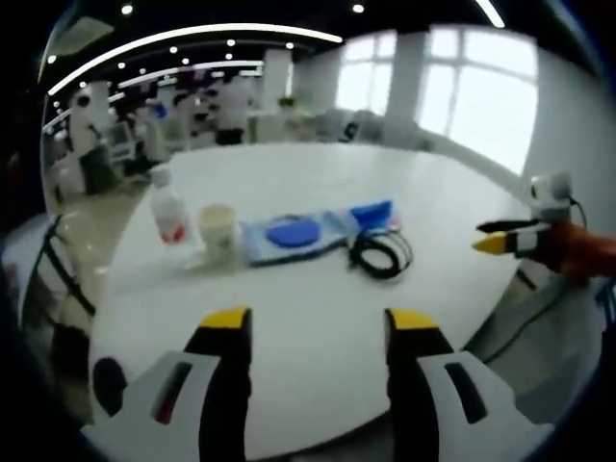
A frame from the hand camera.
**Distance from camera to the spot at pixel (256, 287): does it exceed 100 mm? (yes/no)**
Yes.

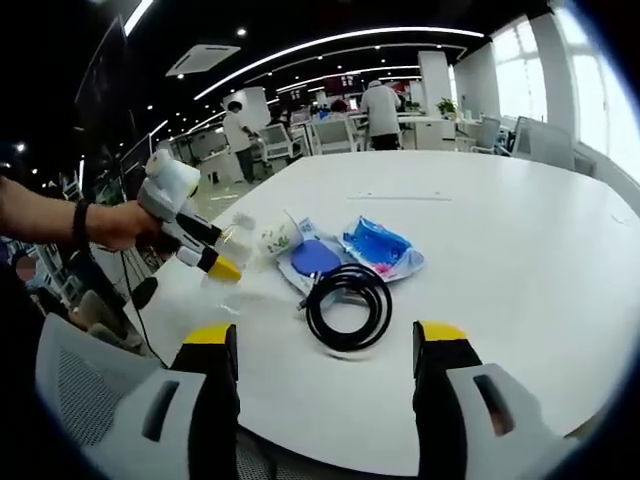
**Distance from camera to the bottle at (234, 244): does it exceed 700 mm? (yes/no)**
No.

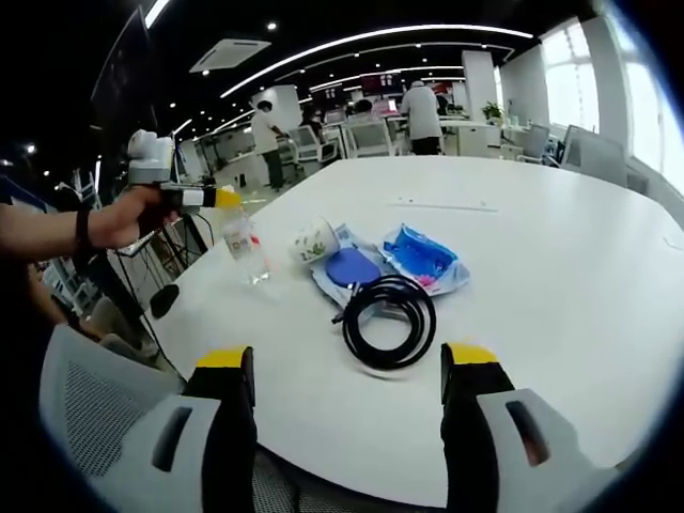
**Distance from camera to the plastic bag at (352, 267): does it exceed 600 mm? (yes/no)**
No.

